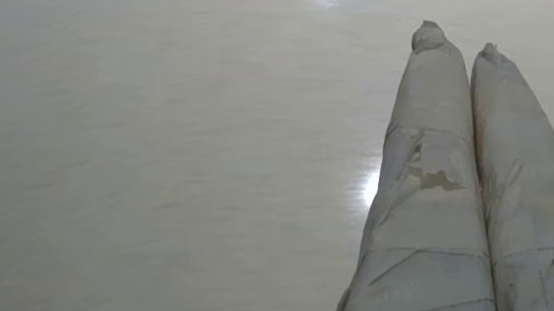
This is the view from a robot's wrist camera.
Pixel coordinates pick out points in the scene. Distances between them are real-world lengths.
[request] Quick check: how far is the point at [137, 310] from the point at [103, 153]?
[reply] The distance is about 10.3 centimetres.
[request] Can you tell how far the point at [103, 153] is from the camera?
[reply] About 43.8 centimetres from the camera.
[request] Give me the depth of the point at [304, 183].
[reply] I'd say 41.6 centimetres.
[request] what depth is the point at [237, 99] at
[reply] About 44.4 centimetres.
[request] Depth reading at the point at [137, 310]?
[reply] 40.0 centimetres from the camera.
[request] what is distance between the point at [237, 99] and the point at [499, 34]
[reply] roughly 19.2 centimetres
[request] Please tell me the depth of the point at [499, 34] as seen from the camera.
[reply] Looks like 44.1 centimetres.
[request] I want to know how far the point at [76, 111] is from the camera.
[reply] Maybe 45.1 centimetres.
